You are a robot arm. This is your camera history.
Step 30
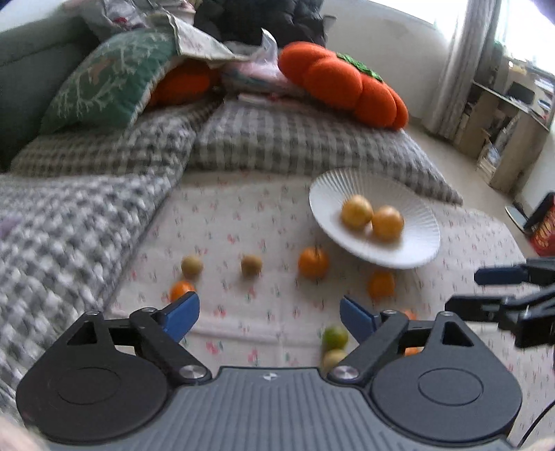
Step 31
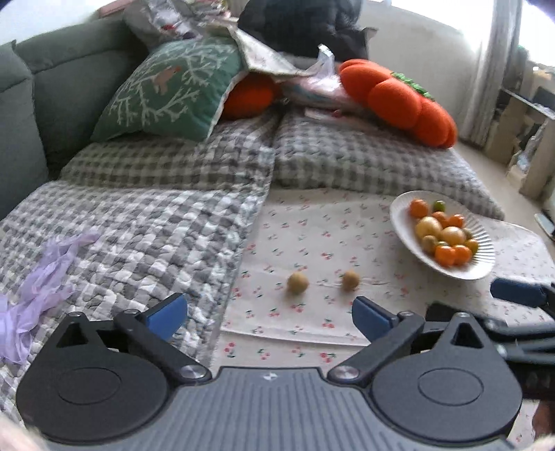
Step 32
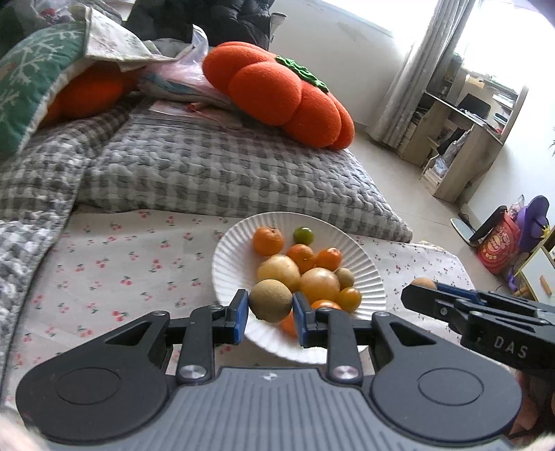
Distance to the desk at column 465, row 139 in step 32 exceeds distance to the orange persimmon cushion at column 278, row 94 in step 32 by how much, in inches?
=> 38.7 inches
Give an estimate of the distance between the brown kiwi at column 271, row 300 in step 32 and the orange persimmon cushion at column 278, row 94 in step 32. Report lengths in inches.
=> 14.6 inches
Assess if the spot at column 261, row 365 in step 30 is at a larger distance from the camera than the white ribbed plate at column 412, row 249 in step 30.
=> nope
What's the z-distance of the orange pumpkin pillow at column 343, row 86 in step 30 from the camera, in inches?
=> 18.3 inches
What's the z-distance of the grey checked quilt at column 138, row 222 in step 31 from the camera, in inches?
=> 12.9 inches
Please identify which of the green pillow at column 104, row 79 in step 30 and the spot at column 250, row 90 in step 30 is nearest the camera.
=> the green pillow at column 104, row 79 in step 30
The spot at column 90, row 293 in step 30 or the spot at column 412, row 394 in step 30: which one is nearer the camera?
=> the spot at column 412, row 394 in step 30
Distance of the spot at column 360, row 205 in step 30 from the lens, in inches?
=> 14.1 inches
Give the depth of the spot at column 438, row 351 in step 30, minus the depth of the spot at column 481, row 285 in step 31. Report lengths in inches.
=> -10.7 inches
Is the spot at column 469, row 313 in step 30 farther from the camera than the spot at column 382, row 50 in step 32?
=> nope
